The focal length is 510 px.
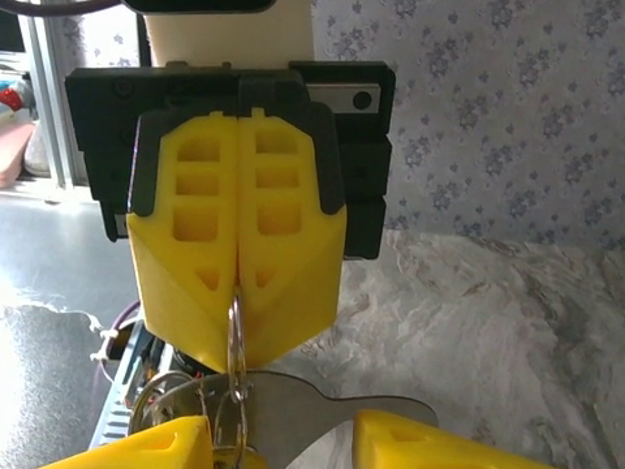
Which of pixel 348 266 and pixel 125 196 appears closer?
pixel 125 196

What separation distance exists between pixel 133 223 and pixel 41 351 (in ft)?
1.453

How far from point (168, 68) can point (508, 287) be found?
0.587m

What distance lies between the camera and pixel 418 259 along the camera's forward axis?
2.213ft

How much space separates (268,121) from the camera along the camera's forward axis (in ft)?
0.439

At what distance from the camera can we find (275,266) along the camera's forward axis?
10.8 centimetres

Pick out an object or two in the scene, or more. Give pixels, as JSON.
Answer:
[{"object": "keys", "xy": [309, 405]}]

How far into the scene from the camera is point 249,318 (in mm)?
102

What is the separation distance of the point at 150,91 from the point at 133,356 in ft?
1.304

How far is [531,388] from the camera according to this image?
1.706 feet

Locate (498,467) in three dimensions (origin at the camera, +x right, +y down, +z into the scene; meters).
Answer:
(0.026, 0.032, 0.072)

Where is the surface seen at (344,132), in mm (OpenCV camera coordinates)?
(10, -34, 173)

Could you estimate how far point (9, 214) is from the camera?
2.102 ft

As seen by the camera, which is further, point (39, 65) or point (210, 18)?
point (39, 65)

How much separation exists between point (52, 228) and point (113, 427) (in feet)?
1.038

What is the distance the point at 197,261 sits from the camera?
0.351ft

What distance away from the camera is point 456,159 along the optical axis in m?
0.728

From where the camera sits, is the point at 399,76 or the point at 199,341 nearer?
the point at 199,341
